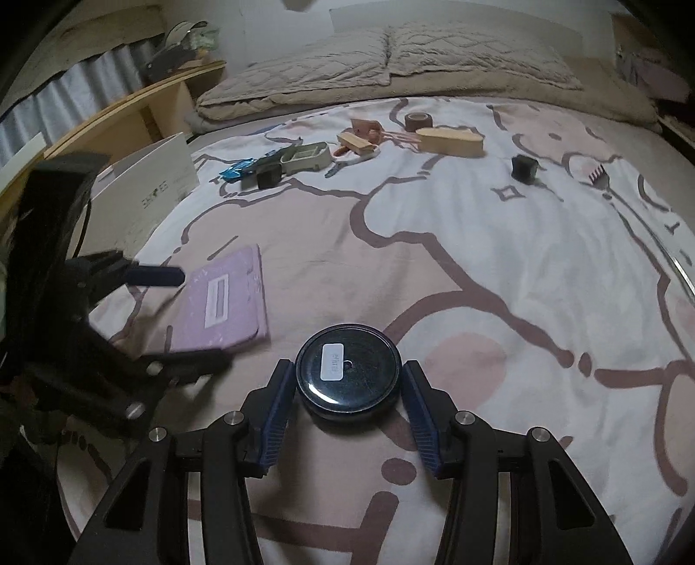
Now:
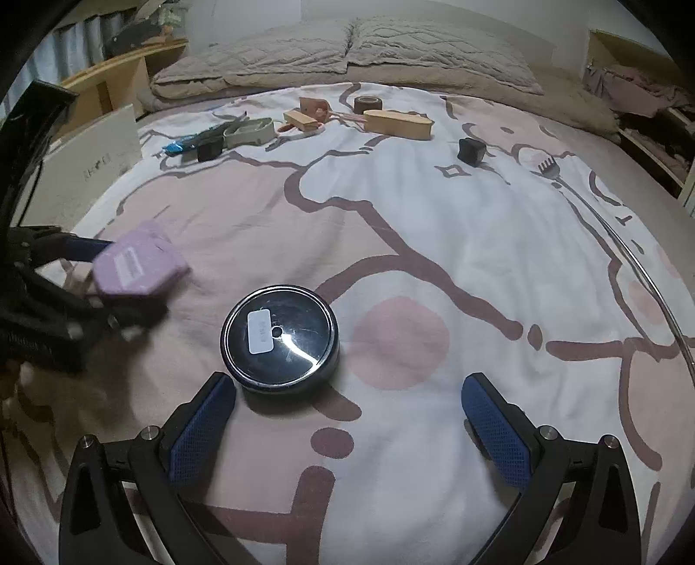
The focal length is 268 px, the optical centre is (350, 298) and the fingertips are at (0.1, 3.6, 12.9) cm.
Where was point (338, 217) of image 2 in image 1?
[405, 252]
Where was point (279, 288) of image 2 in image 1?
[350, 327]
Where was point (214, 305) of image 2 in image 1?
[291, 338]
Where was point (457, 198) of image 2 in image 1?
[514, 224]
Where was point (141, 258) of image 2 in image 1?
[230, 295]
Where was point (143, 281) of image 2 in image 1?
[223, 329]
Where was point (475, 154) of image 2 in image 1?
[528, 172]
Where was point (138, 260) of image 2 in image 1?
[228, 296]
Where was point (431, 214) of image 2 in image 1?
[490, 244]
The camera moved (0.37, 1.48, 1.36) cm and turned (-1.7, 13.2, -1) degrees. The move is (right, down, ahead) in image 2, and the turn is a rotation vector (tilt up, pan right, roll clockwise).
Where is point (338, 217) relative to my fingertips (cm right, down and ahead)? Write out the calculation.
Same point in image 1: (405, 252)
Lens distortion: small
With the camera's turn undone = (405, 252) rotated by (1.7, -13.2, 1) degrees = (343, 245)
Parallax in y = 245 - 217 = 28 px
Pixels from centre = 245 - 298 = -53 px
Depth = (focal length * move down - pixels from centre * move ahead) / parallax = (268 * 1.48 - (-53) * 1.36) / 28 = (396.64 - (-72.08)) / 28 = 468.72 / 28 = 16.7 cm
Right of the camera = (x - centre x) * depth / focal length = (338 - 350) * 16.7 / 268 = -0.7 cm
Down from the camera = (y - centre y) * depth / focal length = (217 - 298) * 16.7 / 268 = -5.0 cm
Offset = (right, down, depth) - fingertips = (-0.7, -5.0, 16.7) - (0.1, 3.6, 12.9) = (-0.8, -8.6, 3.8) cm
Between the fingers? no
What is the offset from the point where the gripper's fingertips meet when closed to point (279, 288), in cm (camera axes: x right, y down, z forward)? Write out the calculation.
Same point in image 1: (350, 327)
Lens distortion: small
With the camera's turn undone = (350, 327) rotated by (1.7, -13.2, 1) degrees = (287, 319)
Parallax in y = 319 - 288 = 31 px
Pixels from centre = 319 - 298 = 21 px
Depth = (focal length * move down - pixels from centre * move ahead) / parallax = (268 * 1.48 - 21 * 1.36) / 31 = (396.64 - 28.56) / 31 = 368.08 / 31 = 11.9 cm
Right of the camera = (x - centre x) * depth / focal length = (279 - 350) * 11.9 / 268 = -3.2 cm
Down from the camera = (y - centre y) * depth / focal length = (288 - 298) * 11.9 / 268 = -0.4 cm
Offset = (right, down, depth) - fingertips = (-3.2, -0.4, 11.9) - (0.1, 3.6, 12.9) = (-3.3, -4.0, -1.0) cm
Between the fingers? no
